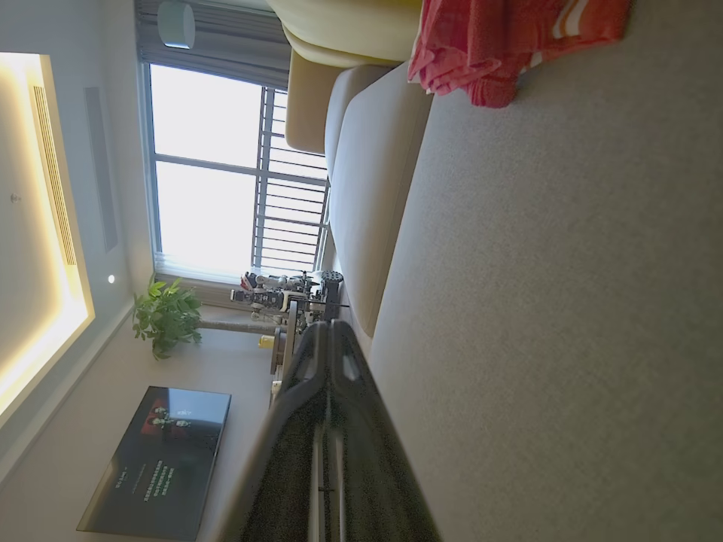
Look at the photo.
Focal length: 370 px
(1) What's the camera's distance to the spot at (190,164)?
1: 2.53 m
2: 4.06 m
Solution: 2
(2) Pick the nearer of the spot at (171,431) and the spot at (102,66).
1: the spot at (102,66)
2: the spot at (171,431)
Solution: 2
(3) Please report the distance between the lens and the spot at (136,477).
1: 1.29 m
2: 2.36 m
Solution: 2
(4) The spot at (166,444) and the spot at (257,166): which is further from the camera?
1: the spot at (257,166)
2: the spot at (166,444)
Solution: 1
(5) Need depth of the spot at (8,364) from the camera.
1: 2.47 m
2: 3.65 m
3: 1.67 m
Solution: 1
